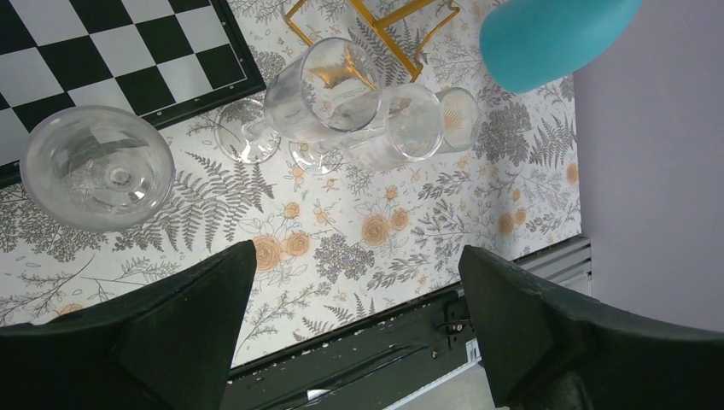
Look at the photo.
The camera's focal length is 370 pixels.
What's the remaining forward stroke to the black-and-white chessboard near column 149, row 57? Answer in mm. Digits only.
226
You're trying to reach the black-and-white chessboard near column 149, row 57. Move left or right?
left
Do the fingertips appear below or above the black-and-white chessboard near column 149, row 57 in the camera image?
below
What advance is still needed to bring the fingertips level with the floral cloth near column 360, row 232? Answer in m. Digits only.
0.195
